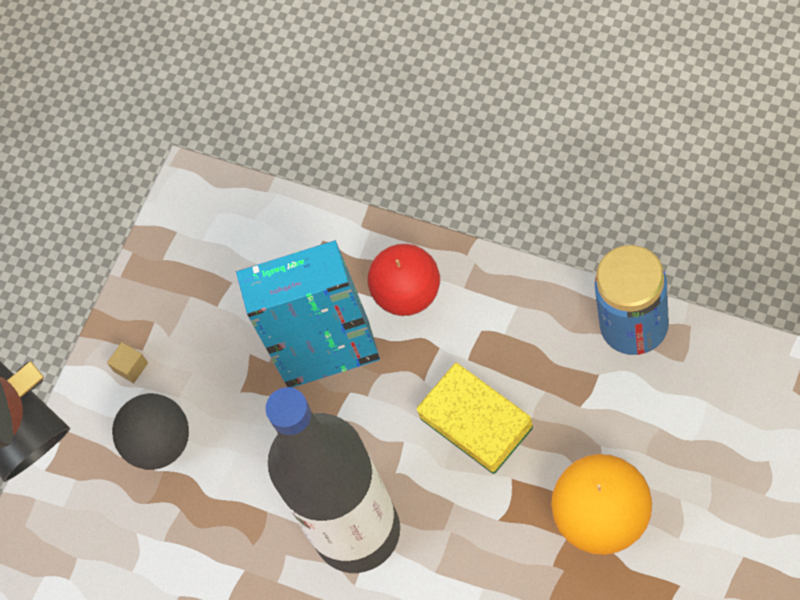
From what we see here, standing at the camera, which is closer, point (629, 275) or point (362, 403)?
point (629, 275)

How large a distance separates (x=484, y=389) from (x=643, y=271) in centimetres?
17.6

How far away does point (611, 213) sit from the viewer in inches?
98.55

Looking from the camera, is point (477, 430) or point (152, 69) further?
point (152, 69)

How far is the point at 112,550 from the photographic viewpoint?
1.647 metres

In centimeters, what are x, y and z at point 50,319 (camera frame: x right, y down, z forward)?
(-47.2, 2.6, 256.2)

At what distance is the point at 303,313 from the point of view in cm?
155.7

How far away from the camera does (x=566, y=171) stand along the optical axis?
99.91 inches

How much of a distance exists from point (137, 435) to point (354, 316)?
8.41 inches

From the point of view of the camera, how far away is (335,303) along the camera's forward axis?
1.557 m

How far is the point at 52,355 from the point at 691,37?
3.172 feet

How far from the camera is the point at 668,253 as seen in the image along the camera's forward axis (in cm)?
246.8

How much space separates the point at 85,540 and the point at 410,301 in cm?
35.2

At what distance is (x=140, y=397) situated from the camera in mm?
1638

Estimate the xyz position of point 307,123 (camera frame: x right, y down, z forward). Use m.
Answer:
(-0.128, -0.244, 2.626)

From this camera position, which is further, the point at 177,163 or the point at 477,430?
the point at 177,163

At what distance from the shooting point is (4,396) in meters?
1.340
